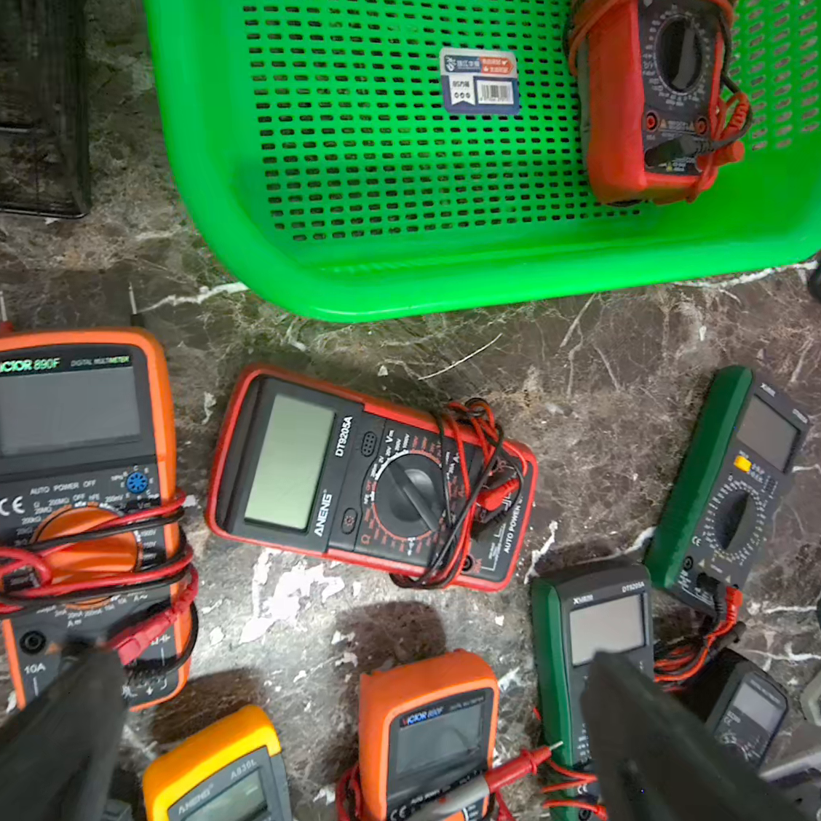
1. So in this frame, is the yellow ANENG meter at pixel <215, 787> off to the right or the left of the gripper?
Left
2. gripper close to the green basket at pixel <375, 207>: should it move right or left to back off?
Left
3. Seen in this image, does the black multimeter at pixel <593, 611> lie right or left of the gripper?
Right
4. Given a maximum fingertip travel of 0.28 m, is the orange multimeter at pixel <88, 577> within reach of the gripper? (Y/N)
Y
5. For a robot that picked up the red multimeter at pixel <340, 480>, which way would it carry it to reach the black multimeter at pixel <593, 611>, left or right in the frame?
Right
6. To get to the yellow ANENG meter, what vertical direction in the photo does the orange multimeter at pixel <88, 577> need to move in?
Down
